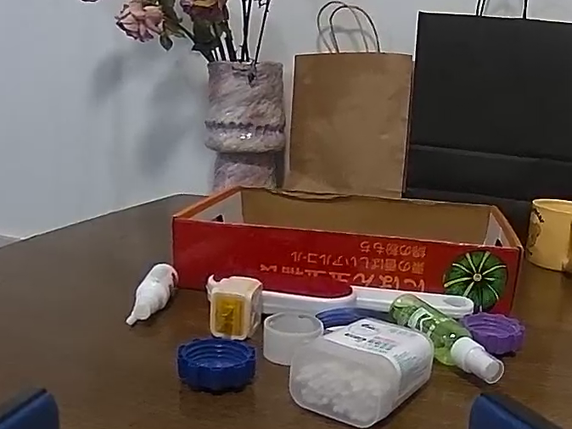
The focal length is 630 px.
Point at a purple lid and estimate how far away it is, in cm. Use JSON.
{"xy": [498, 336], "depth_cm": 46.4}
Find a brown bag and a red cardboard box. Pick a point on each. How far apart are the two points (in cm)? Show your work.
Brown bag: pixel (351, 98), depth ≈ 96.9 cm
Red cardboard box: pixel (238, 232), depth ≈ 58.5 cm
Difference in the image plane ≈ 27.0 cm
Depth difference = 96.9 - 58.5 = 38.4 cm
Total distance = sqrt(difference in the image plane^2 + depth difference^2) = sqrt(27.0^2 + 38.4^2) = 46.9 cm
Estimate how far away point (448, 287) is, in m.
0.55
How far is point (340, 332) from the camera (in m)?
0.41
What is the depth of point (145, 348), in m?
0.48
